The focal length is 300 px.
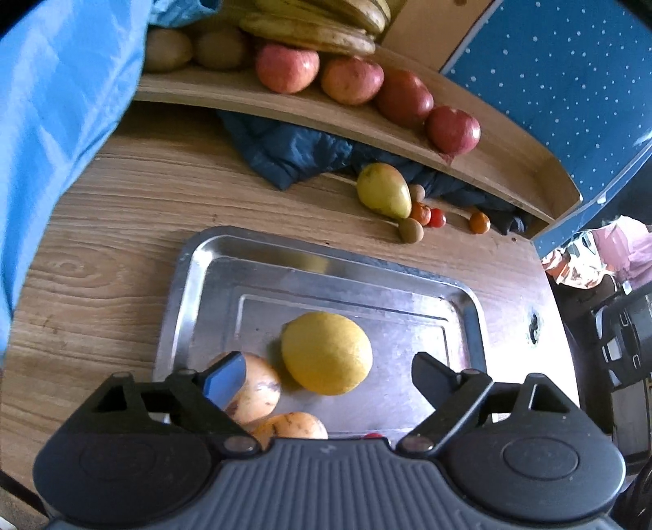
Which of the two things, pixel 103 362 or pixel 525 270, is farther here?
pixel 525 270

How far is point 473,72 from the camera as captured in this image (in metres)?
0.31

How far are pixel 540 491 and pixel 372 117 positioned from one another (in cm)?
35.3

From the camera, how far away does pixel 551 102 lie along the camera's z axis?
1.046 feet

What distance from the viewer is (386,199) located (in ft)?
0.99

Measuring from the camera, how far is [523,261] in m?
0.43

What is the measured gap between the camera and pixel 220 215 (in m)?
0.26

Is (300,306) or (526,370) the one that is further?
(526,370)

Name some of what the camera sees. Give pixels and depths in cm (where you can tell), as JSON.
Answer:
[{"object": "light blue cloth", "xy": [61, 106]}, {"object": "curved wooden shelf", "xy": [228, 96], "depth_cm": 23.8}, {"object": "dark blue puffy cloth", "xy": [293, 153], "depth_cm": 28.5}, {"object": "brown wooden table", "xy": [106, 228], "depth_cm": 20.5}]

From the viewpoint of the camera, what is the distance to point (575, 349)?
143.1cm

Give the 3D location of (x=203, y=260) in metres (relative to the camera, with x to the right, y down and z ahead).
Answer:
(-0.099, -0.017, 0.225)

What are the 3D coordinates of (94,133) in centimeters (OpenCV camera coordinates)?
(-21.2, -13.4, 18.6)

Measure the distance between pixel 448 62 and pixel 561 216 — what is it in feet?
1.07

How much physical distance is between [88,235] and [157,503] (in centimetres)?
24.9

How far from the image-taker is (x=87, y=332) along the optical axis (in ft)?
0.55

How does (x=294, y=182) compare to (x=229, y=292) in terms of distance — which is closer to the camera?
(x=229, y=292)

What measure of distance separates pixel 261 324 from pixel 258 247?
63 mm

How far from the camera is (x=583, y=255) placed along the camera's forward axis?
1272 mm
